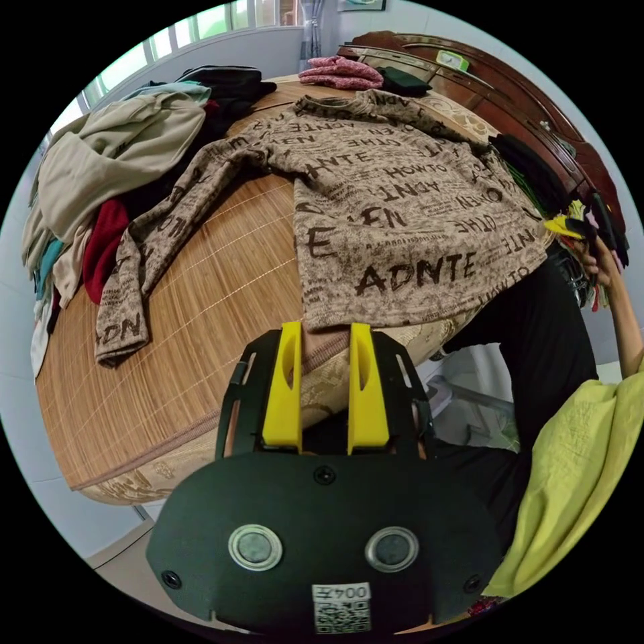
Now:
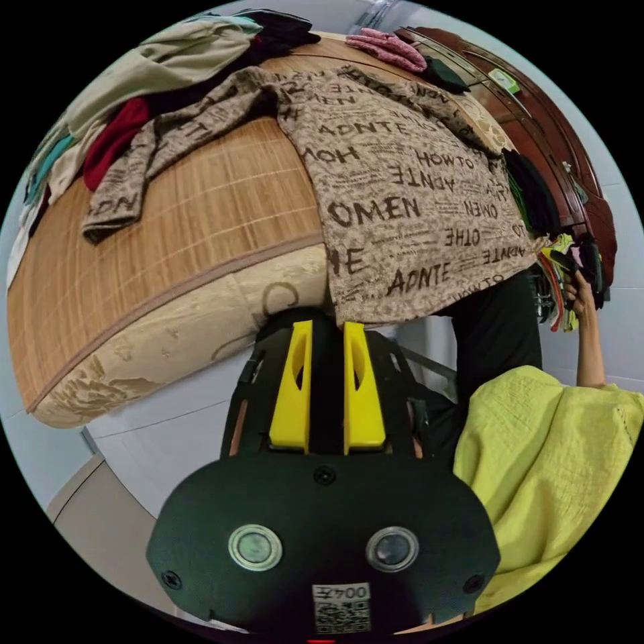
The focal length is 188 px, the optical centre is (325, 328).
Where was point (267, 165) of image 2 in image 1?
[237, 224]
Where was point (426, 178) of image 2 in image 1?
[405, 188]
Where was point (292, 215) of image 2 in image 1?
[264, 266]
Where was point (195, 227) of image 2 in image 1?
[179, 297]
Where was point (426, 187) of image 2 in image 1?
[406, 197]
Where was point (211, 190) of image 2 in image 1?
[190, 260]
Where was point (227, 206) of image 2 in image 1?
[204, 273]
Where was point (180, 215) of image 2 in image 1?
[167, 288]
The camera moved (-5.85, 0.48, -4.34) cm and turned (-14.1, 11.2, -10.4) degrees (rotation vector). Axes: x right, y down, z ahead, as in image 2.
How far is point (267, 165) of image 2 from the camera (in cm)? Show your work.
Match in image 1: (237, 224)
Lens distortion: too large to triangulate
Depth by eye ≈ 22.6 cm
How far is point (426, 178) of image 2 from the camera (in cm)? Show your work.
Match in image 1: (405, 188)
Lens distortion: too large to triangulate
Depth by eye ≈ 29.3 cm
